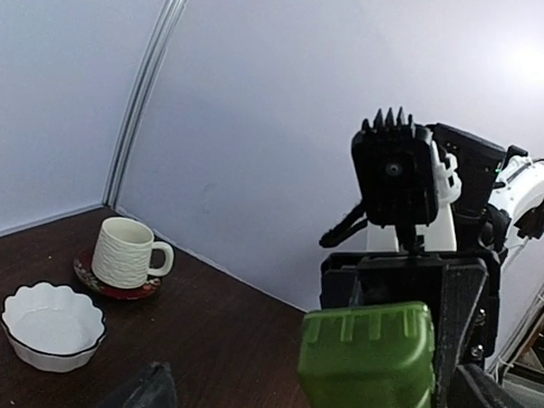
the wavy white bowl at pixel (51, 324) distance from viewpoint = 43.1 cm
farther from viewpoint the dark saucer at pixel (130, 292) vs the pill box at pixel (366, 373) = The dark saucer
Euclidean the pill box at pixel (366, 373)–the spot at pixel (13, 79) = 65.7 cm
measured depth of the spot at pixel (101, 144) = 79.4 cm
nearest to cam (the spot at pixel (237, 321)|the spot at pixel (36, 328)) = The spot at pixel (36, 328)
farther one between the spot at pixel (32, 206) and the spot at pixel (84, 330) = The spot at pixel (32, 206)
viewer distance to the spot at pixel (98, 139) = 77.7 cm
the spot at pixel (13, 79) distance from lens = 50.0 cm
